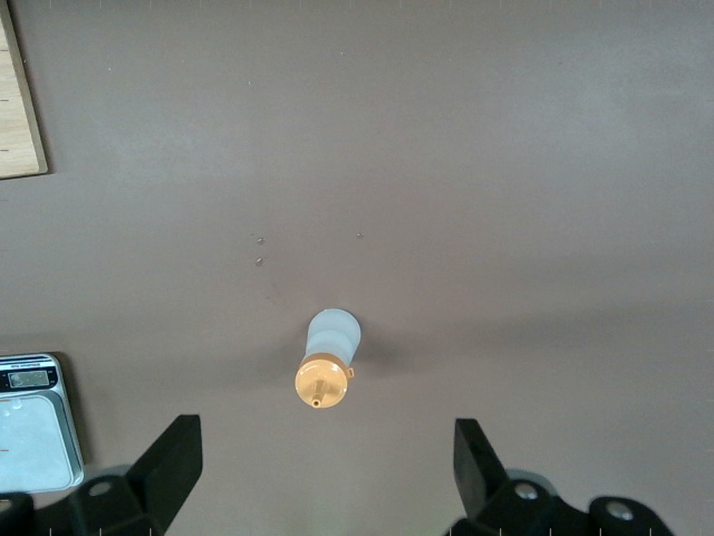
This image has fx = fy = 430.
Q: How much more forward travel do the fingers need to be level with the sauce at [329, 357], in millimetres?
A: 269
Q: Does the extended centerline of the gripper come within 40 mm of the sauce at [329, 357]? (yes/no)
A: no
